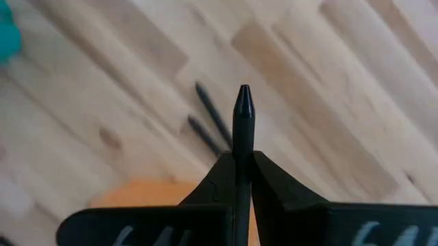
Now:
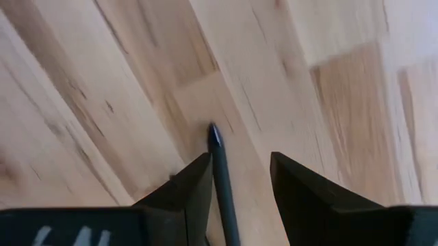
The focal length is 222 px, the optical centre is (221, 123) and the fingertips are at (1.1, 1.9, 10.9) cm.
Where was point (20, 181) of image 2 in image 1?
[122, 148]
